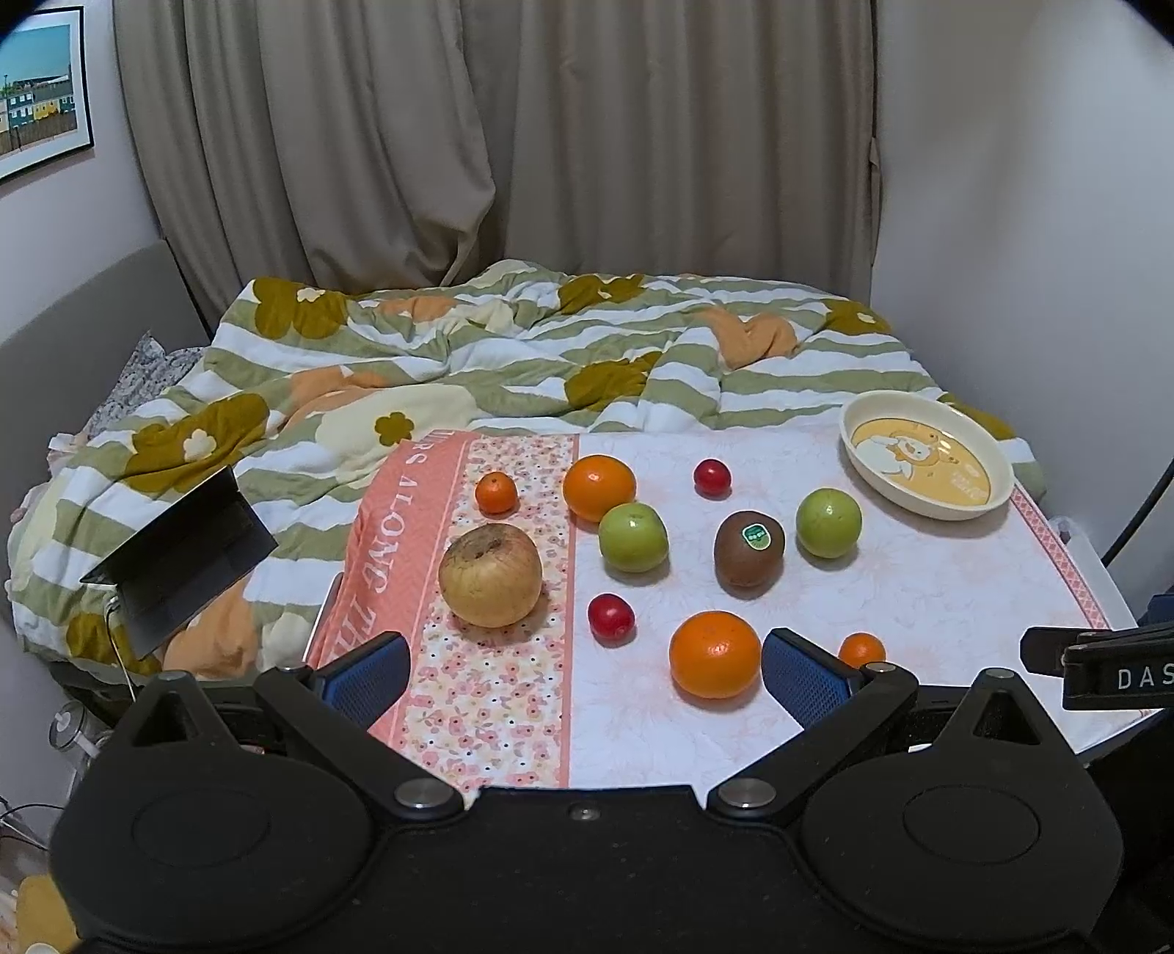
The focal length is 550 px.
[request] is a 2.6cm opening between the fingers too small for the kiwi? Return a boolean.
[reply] true
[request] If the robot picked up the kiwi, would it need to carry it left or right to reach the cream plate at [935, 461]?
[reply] right
